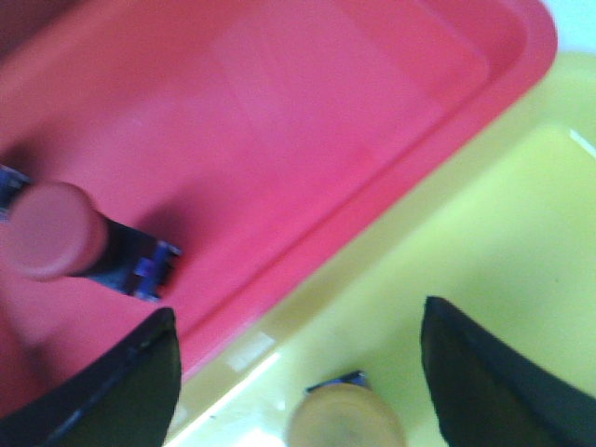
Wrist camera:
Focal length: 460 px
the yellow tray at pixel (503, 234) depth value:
224 mm
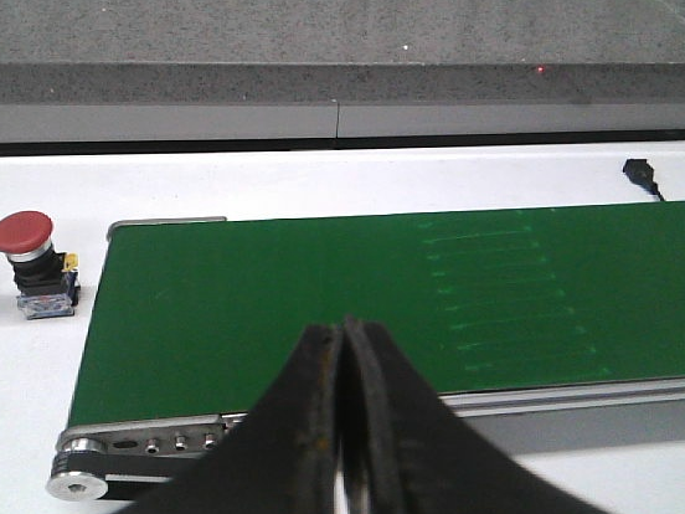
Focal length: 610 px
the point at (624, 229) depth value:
435 mm
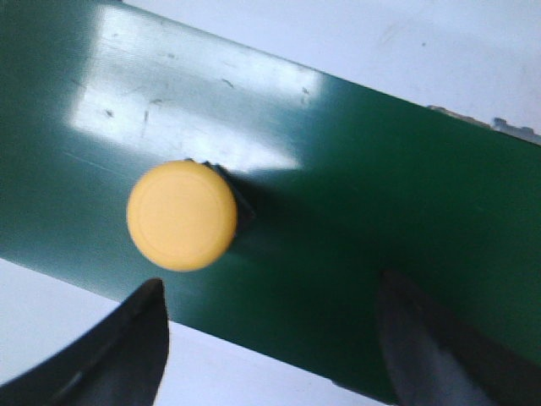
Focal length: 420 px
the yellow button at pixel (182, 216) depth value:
142 mm
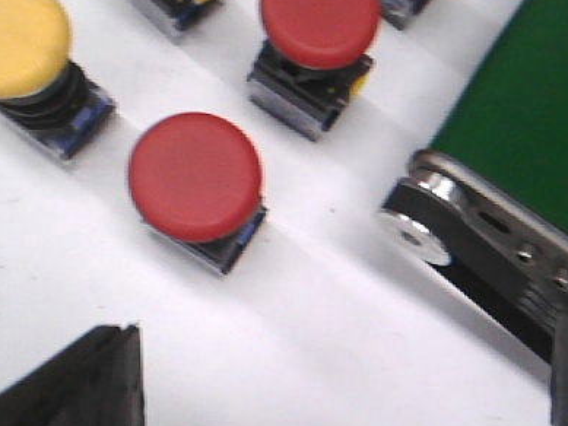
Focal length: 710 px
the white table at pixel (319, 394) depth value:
268 mm
